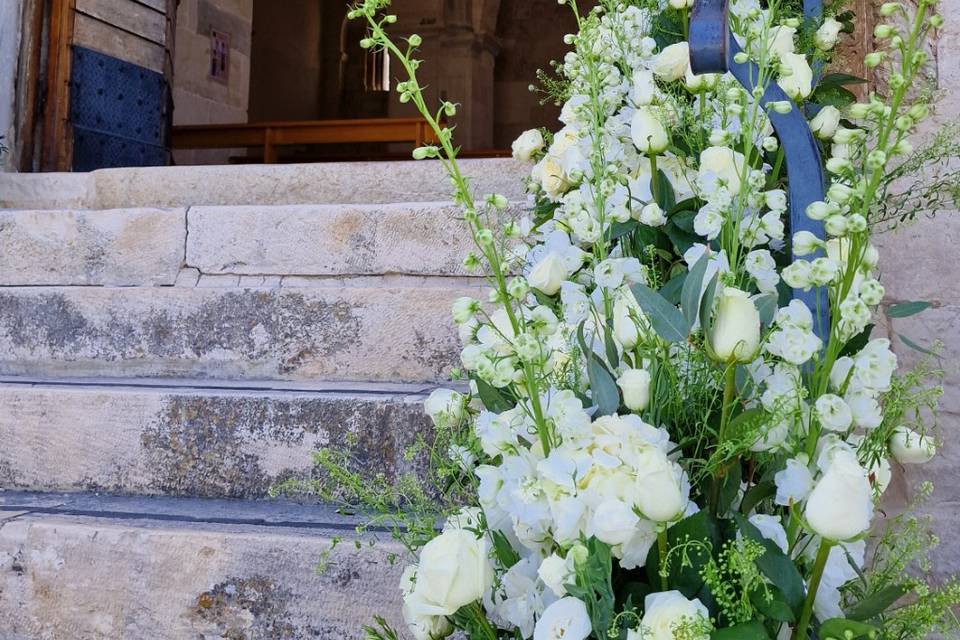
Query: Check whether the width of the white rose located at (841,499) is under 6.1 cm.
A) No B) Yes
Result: B
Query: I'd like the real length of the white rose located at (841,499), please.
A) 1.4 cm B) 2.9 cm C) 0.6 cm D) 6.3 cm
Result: D
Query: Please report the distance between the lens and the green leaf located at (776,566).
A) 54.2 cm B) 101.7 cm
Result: B
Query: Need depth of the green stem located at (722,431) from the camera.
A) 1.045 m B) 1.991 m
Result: A
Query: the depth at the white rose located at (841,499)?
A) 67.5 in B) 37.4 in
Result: B
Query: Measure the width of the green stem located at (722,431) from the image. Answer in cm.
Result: 0.6 cm
